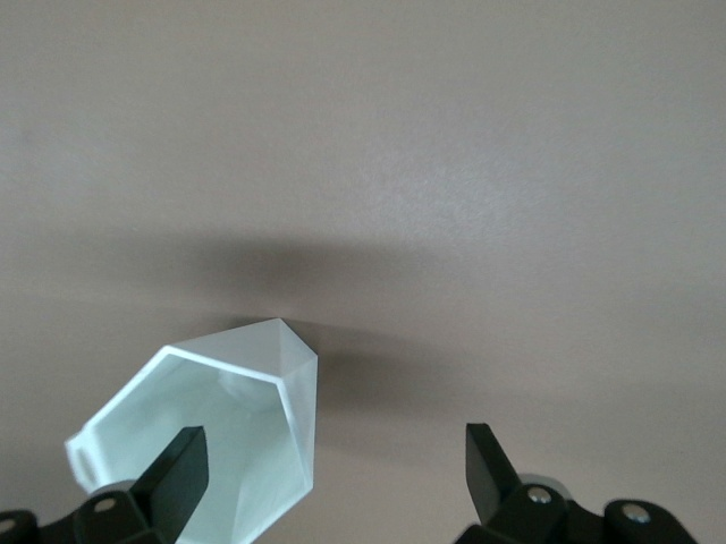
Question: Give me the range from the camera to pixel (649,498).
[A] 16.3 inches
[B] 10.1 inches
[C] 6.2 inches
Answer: B

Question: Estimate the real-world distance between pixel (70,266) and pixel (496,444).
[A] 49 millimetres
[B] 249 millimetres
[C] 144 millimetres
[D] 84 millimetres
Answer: B

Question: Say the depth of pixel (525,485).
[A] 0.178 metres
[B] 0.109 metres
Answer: B

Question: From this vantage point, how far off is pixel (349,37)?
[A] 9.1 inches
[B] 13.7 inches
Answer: A

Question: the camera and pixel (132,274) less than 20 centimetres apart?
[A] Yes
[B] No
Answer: B

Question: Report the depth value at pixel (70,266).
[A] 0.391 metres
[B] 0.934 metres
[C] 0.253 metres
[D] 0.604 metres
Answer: C

